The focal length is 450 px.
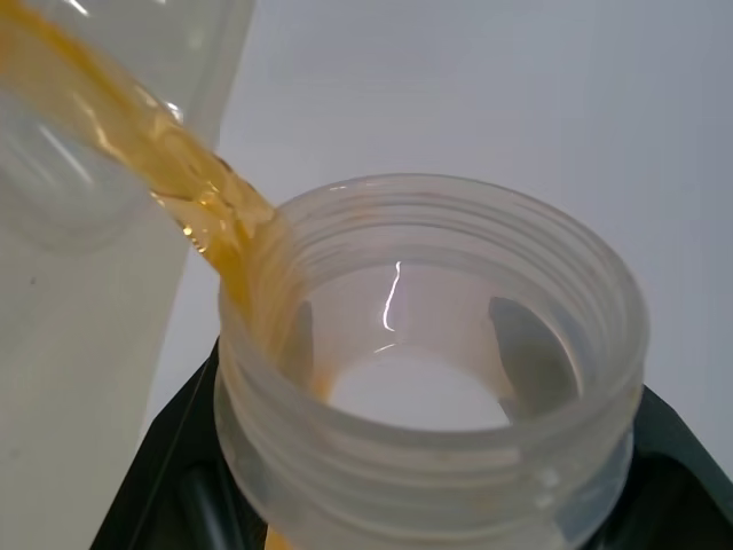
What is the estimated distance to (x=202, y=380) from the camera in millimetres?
68
